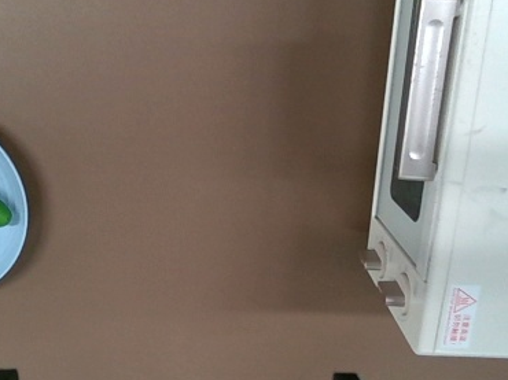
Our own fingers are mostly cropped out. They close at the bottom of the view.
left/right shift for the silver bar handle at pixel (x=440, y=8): Right by 161 millimetres
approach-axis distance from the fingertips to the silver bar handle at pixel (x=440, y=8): 229 millimetres
